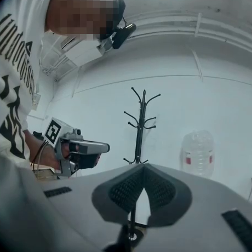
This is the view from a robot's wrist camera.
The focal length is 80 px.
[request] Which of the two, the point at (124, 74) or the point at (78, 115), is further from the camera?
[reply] The point at (78, 115) lies farther out.
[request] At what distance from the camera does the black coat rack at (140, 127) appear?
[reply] Approximately 0.75 meters.
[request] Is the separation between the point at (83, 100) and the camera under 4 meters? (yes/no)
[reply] yes
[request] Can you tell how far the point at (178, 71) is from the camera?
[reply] 0.89 meters, roughly.
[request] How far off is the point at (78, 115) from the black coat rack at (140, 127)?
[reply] About 1.44 meters.
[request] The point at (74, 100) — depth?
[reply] 1.85 meters, roughly.
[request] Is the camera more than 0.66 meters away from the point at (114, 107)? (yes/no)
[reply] yes
